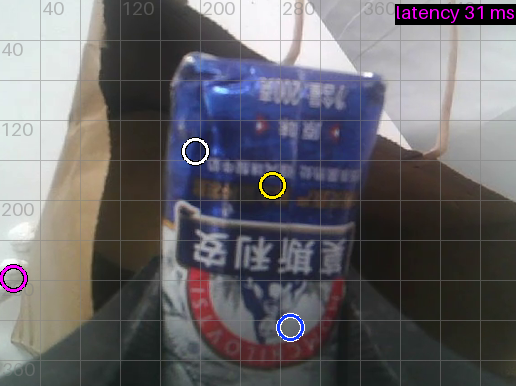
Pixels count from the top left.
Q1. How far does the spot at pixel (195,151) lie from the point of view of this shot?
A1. 3.1 in

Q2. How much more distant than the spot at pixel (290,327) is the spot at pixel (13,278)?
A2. 9.9 in

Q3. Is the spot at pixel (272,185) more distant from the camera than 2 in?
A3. yes

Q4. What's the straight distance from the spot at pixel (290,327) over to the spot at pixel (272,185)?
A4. 1.1 in

